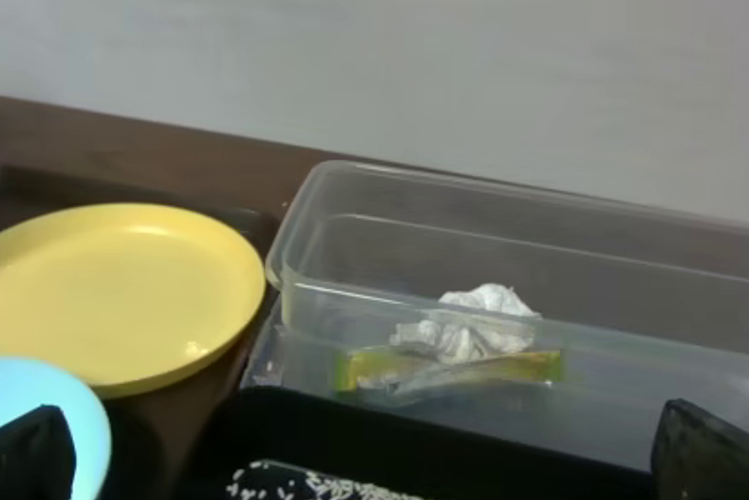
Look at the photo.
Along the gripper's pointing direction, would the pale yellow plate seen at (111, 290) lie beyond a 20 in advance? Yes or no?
no
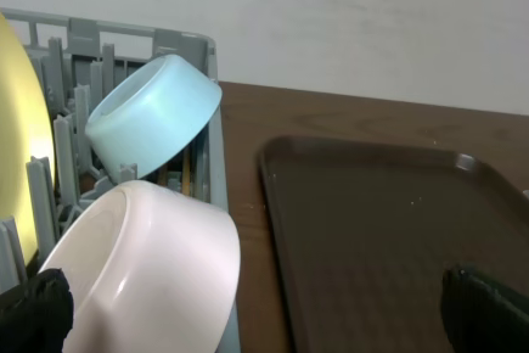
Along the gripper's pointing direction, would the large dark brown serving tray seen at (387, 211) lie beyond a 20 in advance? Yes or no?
no
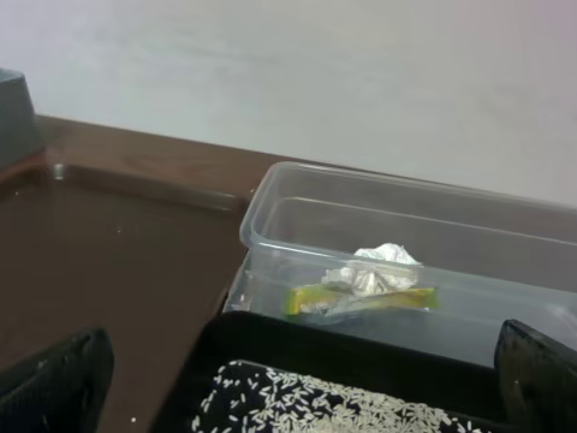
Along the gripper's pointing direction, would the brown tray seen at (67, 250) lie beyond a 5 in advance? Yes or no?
yes
